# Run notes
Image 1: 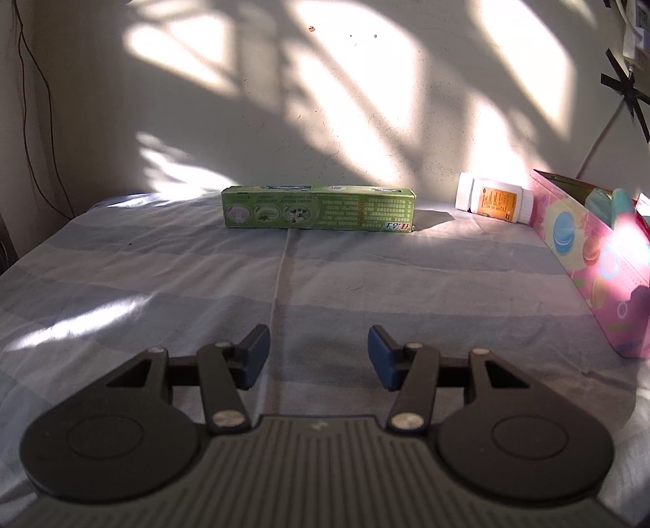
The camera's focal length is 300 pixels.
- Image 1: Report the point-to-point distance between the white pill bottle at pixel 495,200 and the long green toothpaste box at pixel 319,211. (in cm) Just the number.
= 22.4
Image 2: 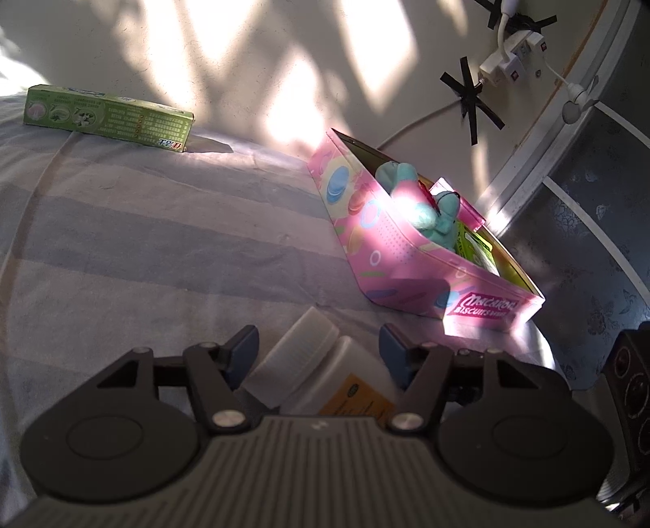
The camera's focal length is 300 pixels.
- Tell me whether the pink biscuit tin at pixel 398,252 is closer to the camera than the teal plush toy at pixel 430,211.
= Yes.
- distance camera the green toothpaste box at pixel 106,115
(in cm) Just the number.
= 22.0
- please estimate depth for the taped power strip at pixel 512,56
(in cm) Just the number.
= 34.5
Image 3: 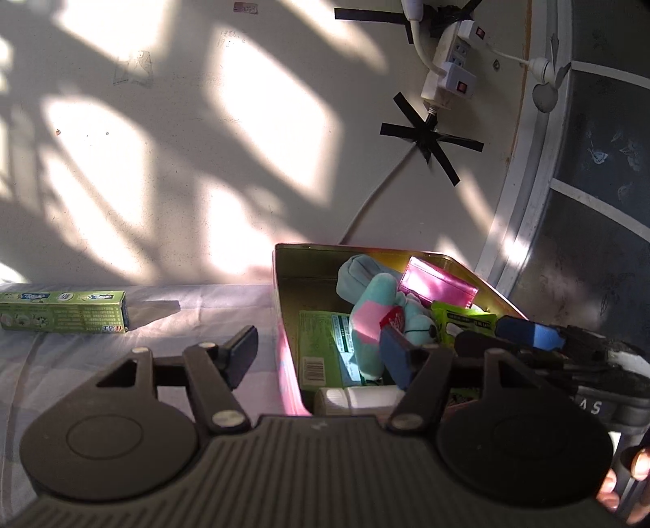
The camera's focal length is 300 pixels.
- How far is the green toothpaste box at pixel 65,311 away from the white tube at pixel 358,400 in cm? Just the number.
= 32.6
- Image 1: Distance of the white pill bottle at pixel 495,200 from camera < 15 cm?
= No.
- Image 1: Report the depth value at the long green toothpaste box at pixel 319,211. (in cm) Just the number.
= 30.1
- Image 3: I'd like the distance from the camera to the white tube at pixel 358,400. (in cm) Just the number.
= 20.3
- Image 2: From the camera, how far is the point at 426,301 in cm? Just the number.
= 25.8
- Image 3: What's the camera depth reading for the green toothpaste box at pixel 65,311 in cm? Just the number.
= 25.5
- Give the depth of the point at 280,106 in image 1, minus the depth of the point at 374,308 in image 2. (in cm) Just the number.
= 10.5
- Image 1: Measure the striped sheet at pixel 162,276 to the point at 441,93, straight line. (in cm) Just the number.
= 37.9
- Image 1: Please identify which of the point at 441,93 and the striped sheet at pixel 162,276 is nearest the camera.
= striped sheet at pixel 162,276
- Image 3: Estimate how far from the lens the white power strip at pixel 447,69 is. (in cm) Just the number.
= 32.5
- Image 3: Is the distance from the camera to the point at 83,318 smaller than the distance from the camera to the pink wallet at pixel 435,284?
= Yes.
